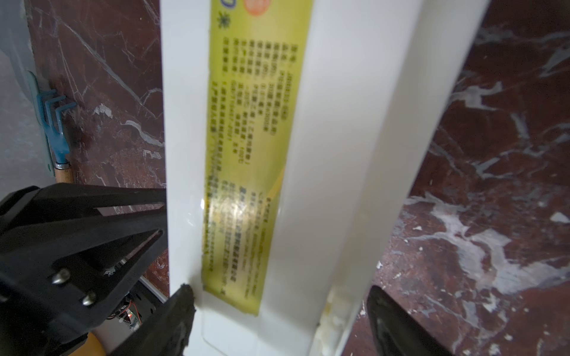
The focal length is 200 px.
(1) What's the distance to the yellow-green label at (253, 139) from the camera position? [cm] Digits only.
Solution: 6.4
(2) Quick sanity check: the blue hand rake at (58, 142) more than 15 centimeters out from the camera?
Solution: yes
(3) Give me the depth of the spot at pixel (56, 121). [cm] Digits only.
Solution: 31.1
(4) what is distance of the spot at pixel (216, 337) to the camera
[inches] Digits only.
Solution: 3.8
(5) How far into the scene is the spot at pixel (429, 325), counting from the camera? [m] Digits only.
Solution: 0.144
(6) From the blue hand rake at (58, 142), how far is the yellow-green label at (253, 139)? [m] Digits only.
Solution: 0.442
